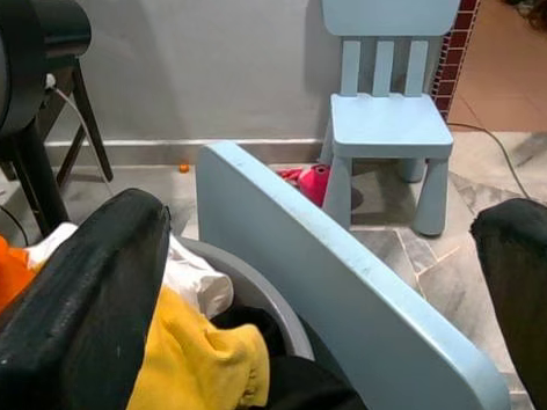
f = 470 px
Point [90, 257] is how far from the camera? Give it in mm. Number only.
71
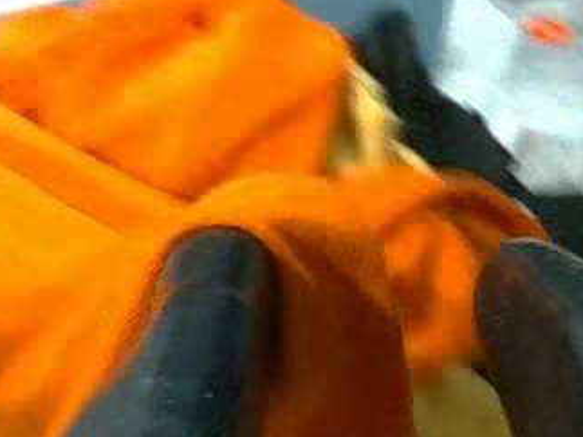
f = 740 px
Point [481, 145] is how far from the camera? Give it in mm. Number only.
412
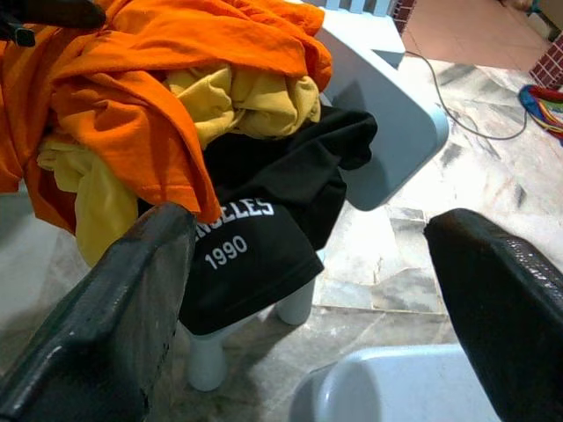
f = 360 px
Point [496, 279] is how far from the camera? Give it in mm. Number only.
72
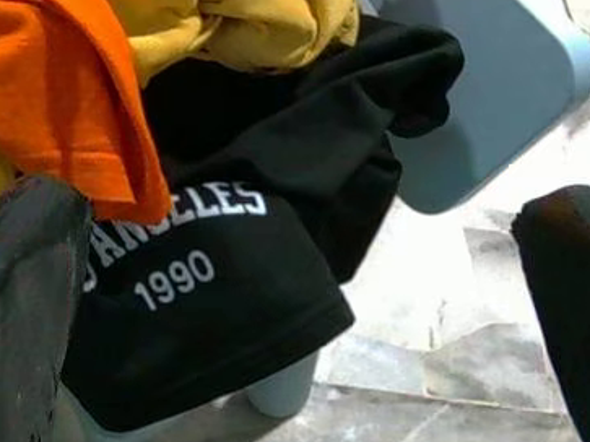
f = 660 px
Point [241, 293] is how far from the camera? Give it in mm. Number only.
317
